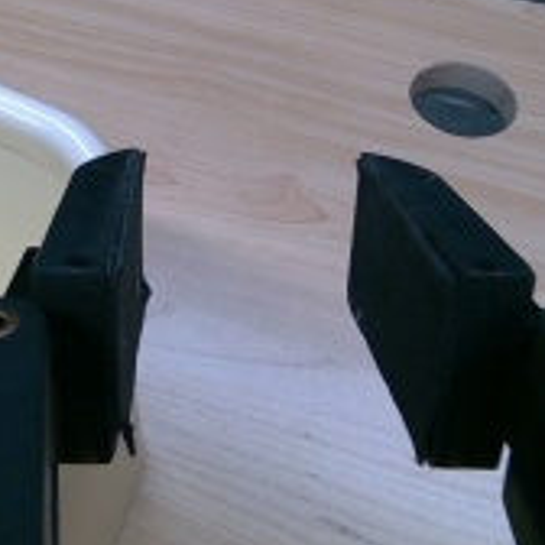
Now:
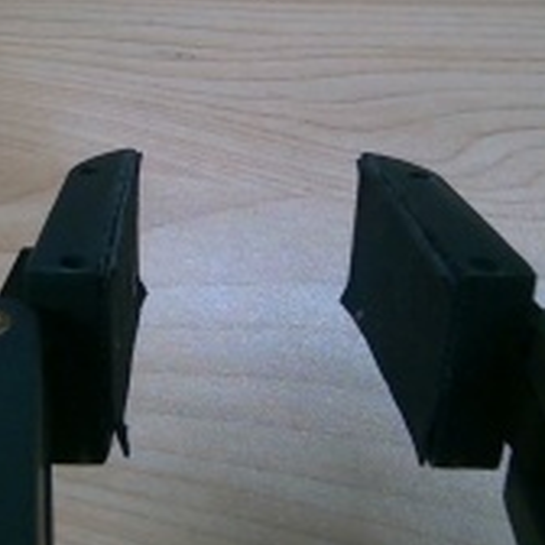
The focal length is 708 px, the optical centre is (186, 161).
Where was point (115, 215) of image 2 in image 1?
on the gripper
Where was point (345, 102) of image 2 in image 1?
out of view
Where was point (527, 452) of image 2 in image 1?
on the gripper
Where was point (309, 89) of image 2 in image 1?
out of view
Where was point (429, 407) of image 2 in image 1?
on the gripper
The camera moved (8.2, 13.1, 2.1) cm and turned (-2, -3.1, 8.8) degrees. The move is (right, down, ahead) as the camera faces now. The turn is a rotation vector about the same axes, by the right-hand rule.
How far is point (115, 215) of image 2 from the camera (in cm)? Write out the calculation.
Same point in image 1: it moves with the camera, so can't triangulate
Estimated depth ≈ 8.4 cm
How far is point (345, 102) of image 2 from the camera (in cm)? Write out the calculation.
Same point in image 1: out of view, so can't triangulate
Estimated depth ≈ 18.4 cm
